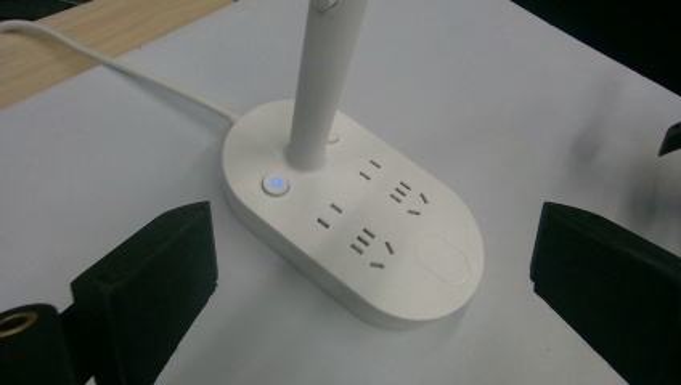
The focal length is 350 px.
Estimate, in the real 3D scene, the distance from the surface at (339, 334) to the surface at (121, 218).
14.7 cm.

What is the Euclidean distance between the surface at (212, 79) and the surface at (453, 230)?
21.4 cm.

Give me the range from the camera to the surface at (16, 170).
20.9 cm.

